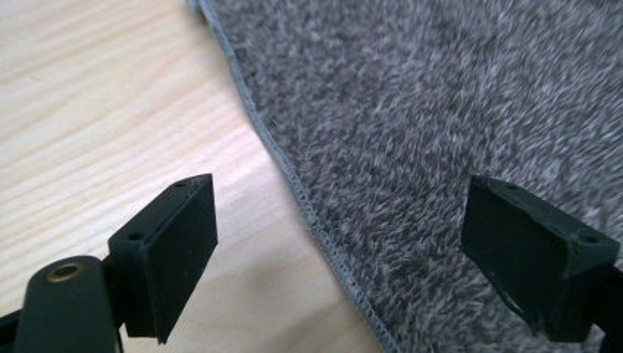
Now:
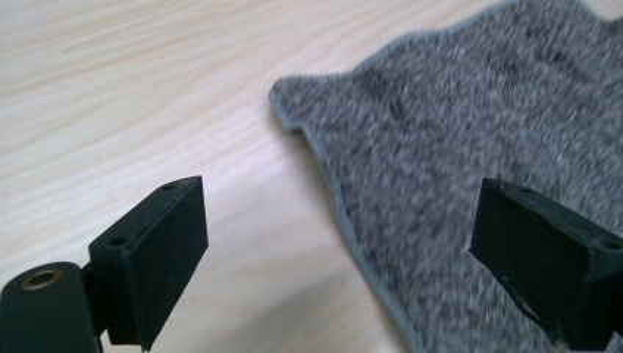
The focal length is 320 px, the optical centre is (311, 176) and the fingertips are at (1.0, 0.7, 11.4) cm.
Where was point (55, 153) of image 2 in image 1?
[29, 150]
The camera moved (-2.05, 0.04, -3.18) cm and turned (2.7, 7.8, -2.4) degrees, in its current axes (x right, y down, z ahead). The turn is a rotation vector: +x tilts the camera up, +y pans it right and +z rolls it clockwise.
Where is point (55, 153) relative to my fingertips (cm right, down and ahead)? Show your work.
In image 1: (29, 150)
Lens distortion: small
With the camera's turn undone = (29, 150) rotated by (-2.7, -7.8, 2.4) degrees = (-57, 148)
Disparity in x = -57 − 55 = -112 px
Pixels from centre = -57 − 311 = -368 px
Depth = (focal length × move right − pixels from centre × move ahead) / disparity = (320 × (-2.05) − (-368) × (-3.18)) / (-112) = (-656 − 1170.24) / (-112) = -1826.24 / (-112) = 16.3 cm
Right of the camera ≈ -13.2 cm
Down from the camera ≈ -1.2 cm
From the fingertips = (right, down, depth) − fingertips = (-13.2, -1.2, 16.3) − (1.0, 0.7, 11.4) = (-14.2, -1.9, 4.9) cm
Between the fingers? no
